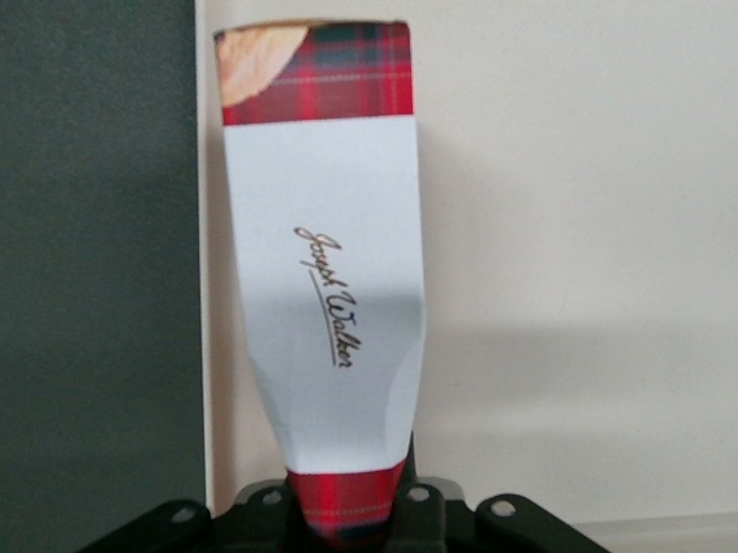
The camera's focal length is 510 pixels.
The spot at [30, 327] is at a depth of 19.1 cm.
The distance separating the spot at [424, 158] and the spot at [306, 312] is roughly 12.3 cm.
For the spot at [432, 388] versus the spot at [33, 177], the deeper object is the spot at [432, 388].
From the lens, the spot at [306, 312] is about 9.9 cm away.
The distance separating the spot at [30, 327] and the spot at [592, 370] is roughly 23.1 cm.
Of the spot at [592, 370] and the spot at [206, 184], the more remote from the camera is the spot at [592, 370].
